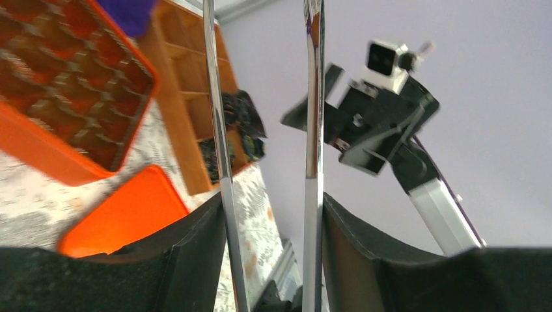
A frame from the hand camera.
Measured sideways from the fingers, the position of the orange compartment box at (79, 81) is 0.217 metres to the left.
For the fingertips to be even with the orange compartment box at (79, 81), the arm must advance 0.181 metres.
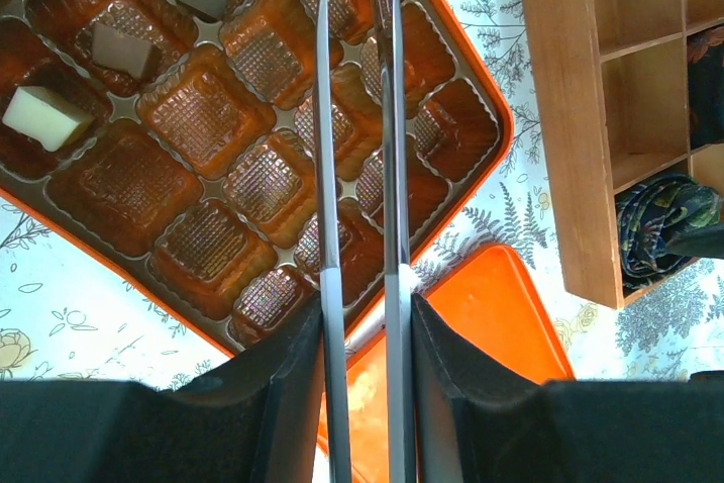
Measured sideways from the fingers, the position of the orange lid at (487, 293) is 0.083 metres to the right.
For the fingertips to be even with the orange compartment box at (178, 190), the arm must advance 0.074 metres.
